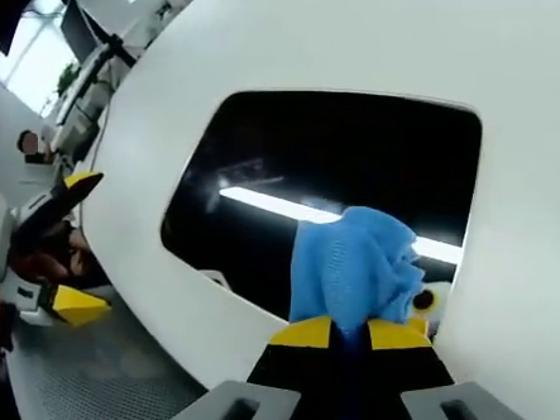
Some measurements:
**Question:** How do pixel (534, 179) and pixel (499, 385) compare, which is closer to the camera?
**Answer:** pixel (499, 385)

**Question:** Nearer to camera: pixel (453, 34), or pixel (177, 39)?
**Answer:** pixel (453, 34)

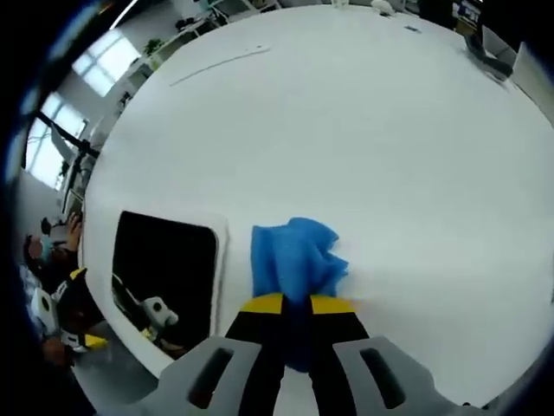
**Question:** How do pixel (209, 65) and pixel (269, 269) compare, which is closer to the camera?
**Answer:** pixel (269, 269)

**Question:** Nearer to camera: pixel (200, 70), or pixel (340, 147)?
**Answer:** pixel (340, 147)

